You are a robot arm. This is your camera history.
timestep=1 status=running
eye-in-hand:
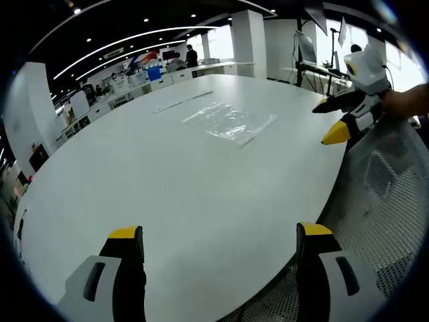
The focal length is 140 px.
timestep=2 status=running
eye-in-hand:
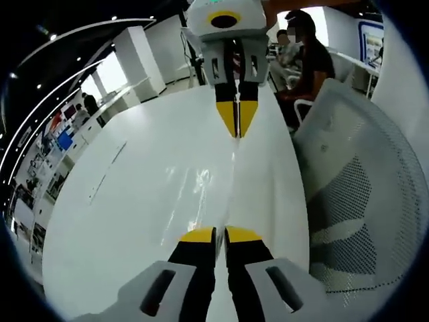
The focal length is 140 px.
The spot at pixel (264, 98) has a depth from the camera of 0.46 m.
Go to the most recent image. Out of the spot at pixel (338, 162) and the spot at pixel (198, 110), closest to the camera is the spot at pixel (338, 162).
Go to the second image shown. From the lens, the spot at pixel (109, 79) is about 3.38 m away.
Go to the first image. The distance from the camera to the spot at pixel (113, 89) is 1.58 m.
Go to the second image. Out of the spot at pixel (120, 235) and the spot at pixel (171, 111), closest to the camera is the spot at pixel (120, 235).
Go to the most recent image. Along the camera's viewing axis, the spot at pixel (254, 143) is 0.31 m out.
